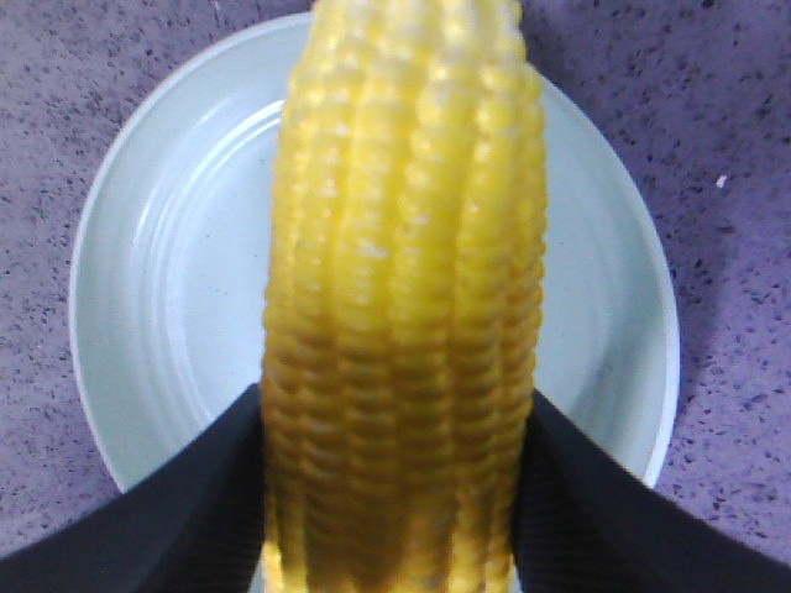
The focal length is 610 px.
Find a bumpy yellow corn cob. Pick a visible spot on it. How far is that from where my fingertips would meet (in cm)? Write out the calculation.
Where the fingertips would meet: at (392, 427), depth ≈ 12.0 cm
Bumpy yellow corn cob: at (402, 318), depth ≈ 8.7 cm
Forward = object depth - fingertip depth = 8.7 - 12.0 = -3.3 cm
Right of the fingertips ≈ 0.1 cm
Down from the fingertips ≈ -2.4 cm
Total distance = √(forward² + right² + down²) = √((-3.3)² + 0.1² + (-2.4)²) = 4.1 cm
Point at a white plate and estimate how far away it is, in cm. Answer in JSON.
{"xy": [171, 256], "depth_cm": 22.2}
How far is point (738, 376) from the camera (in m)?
0.172
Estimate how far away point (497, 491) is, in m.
0.100
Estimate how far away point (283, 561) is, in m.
0.102
